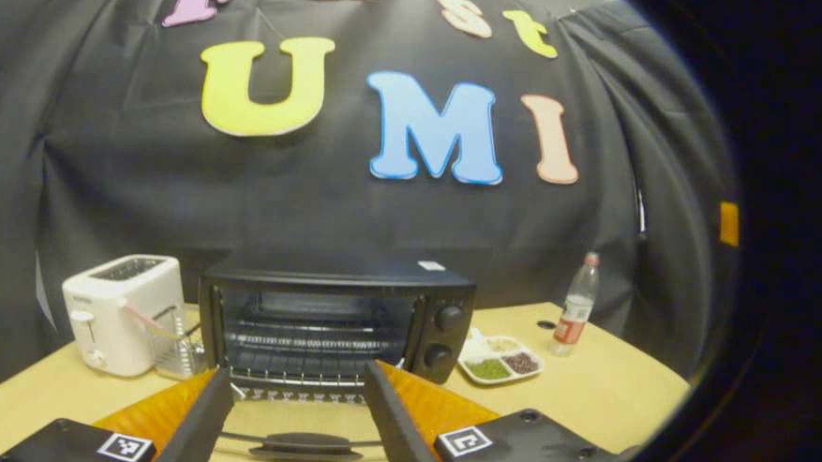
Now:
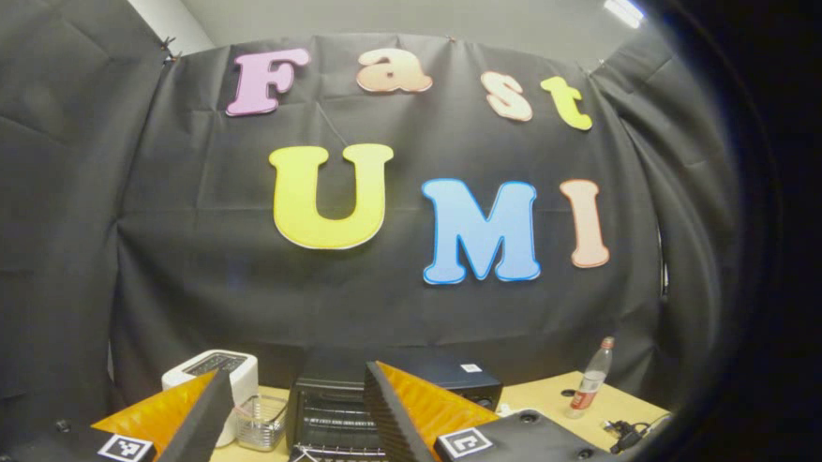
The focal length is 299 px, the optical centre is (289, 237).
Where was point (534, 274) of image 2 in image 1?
[496, 178]
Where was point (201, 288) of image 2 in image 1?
[126, 195]
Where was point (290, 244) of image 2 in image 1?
[217, 133]
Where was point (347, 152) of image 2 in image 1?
[284, 44]
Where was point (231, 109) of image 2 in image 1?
[167, 20]
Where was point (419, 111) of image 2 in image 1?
[367, 17]
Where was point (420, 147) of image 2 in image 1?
[367, 46]
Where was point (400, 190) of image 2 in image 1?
[343, 82]
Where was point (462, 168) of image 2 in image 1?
[413, 66]
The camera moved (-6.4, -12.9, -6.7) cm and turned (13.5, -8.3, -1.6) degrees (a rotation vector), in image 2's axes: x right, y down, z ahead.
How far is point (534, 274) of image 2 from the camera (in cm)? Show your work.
In image 1: (496, 178)
Lens distortion: too large to triangulate
Estimated depth ≈ 62.2 cm
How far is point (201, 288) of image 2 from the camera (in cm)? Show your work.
In image 1: (126, 195)
Lens distortion: too large to triangulate
Estimated depth ≈ 82.3 cm
